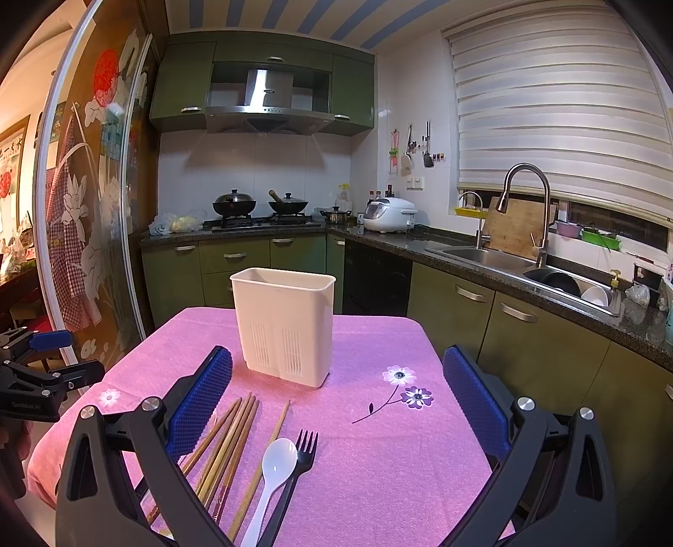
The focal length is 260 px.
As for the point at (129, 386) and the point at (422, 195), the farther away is the point at (422, 195).
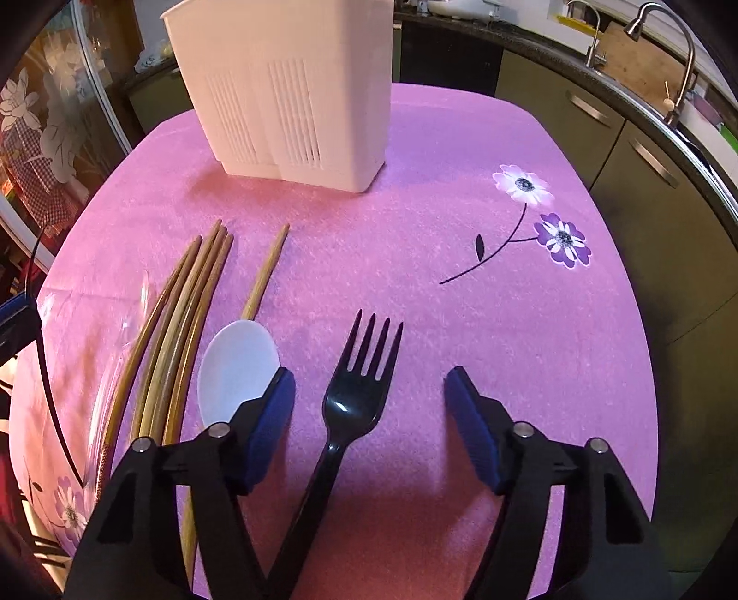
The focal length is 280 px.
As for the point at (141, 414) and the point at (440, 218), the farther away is the point at (440, 218).
